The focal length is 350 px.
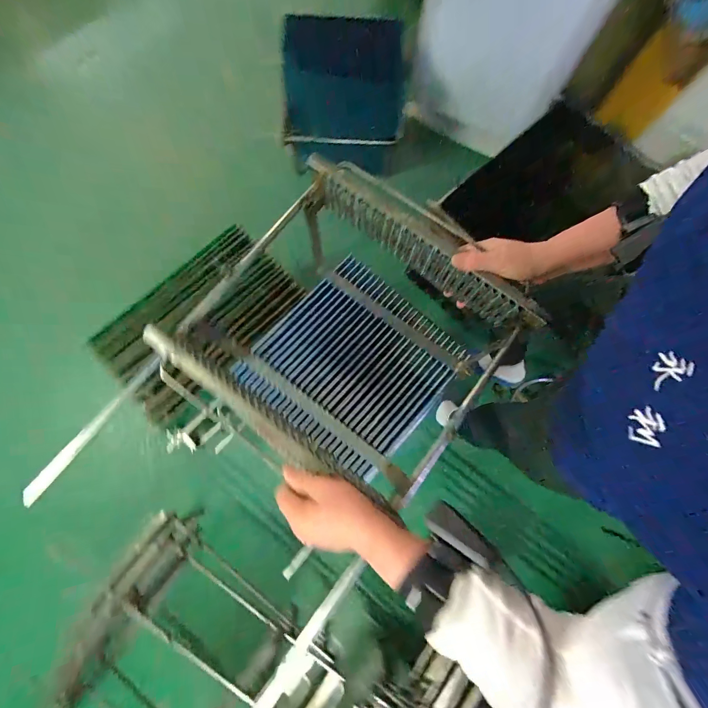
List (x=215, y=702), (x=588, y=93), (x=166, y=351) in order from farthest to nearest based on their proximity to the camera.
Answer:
(x=588, y=93) > (x=215, y=702) > (x=166, y=351)

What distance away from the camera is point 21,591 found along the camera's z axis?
4.700 feet

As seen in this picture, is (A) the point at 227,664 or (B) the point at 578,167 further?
(B) the point at 578,167

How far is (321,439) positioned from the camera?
66.8 centimetres

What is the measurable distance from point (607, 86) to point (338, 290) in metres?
1.200

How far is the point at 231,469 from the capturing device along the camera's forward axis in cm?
145.5

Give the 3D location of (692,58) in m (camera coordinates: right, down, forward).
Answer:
(1.074, -0.938, 1.102)

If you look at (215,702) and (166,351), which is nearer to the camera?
(166,351)

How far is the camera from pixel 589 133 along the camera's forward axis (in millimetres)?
1227

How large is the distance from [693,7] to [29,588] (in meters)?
3.138

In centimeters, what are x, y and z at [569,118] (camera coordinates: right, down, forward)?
(73.5, -80.3, 118.1)

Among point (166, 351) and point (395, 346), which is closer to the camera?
point (166, 351)

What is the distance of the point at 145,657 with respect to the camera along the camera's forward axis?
3.380ft

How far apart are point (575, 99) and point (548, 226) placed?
423 millimetres

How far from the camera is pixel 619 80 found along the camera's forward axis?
1.131m

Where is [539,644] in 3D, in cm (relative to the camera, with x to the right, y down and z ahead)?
(14.8, 23.2, 27.7)

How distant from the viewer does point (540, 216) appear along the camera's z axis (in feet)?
4.588

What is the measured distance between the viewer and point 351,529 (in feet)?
1.202

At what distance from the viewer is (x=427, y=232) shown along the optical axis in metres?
0.497

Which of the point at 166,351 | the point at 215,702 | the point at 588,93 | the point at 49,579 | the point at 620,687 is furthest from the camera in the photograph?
the point at 49,579

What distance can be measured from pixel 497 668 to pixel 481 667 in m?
0.012

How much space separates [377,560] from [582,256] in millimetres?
437

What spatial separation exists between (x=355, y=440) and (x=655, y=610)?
0.503 metres
